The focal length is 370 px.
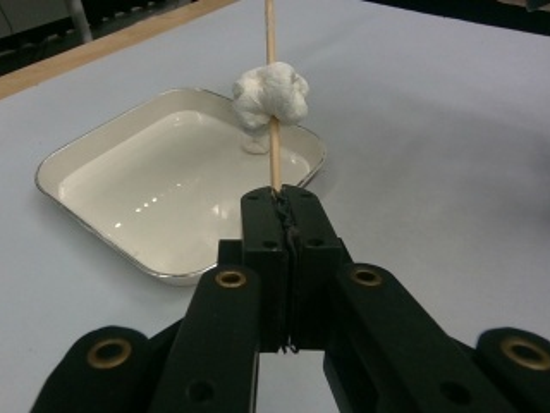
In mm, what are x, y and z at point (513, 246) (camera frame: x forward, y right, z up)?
(225, 135, -23)

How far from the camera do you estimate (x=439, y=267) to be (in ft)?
0.692

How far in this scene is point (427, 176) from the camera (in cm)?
26.5

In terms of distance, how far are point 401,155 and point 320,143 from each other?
67mm

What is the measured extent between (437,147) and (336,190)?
0.096m

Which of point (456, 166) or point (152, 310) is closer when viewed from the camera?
point (152, 310)

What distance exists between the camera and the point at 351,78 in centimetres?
36.2

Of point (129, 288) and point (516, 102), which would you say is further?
point (516, 102)

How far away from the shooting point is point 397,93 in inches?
13.53

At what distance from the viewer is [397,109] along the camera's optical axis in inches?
12.79

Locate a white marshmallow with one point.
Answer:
(270,97)

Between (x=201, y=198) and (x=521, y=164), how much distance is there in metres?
0.227

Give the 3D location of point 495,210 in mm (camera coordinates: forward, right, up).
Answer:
(245, 137, -3)

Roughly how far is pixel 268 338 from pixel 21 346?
0.149 m

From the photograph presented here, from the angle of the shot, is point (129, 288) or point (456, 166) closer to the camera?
point (129, 288)

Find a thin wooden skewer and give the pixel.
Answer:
[272, 155]

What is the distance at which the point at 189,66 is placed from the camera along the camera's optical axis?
1.216 feet

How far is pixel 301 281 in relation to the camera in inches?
3.13

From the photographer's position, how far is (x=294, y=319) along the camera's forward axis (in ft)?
0.272
